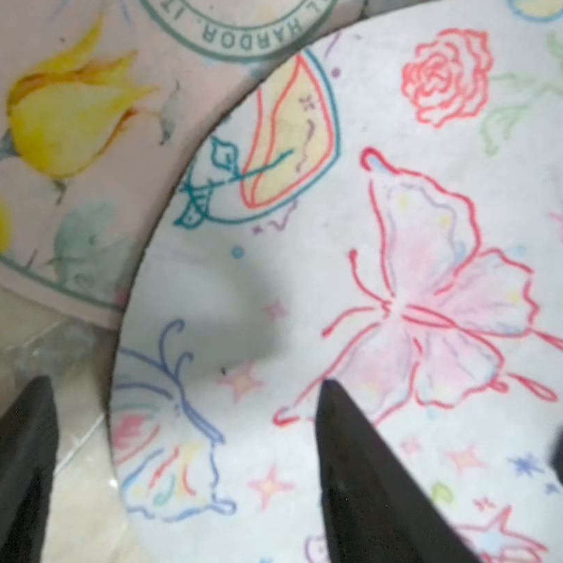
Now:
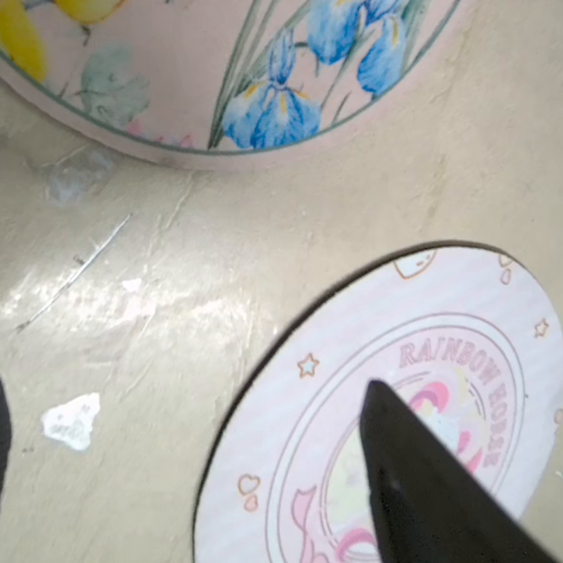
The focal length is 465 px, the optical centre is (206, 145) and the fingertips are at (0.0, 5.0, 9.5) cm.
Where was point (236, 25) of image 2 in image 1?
[246, 165]
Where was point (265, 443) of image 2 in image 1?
out of view
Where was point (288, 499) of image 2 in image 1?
out of view
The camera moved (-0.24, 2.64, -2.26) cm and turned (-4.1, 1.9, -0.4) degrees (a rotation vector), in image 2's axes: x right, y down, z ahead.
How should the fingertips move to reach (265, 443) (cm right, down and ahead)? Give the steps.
Same point in image 1: out of view, so can't triangulate
Estimated depth ≈ 15.7 cm
Right of the camera ≈ 2.0 cm
Down from the camera ≈ 9.4 cm
From the fingertips = (right, down, depth) - fingertips = (2.0, 9.4, 15.7) - (0.0, 5.0, 9.5) = (2.0, 4.4, 6.2) cm
Between the fingers? no
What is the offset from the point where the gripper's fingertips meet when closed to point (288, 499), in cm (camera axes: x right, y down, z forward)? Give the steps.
Same point in image 1: out of view, so can't triangulate
Estimated depth ≈ 16.7 cm
Right of the camera ≈ 3.0 cm
Down from the camera ≈ 11.9 cm
From the fingertips = (right, down, depth) - fingertips = (3.0, 11.9, 16.7) - (0.0, 5.0, 9.5) = (3.0, 6.9, 7.2) cm
Between the fingers? no
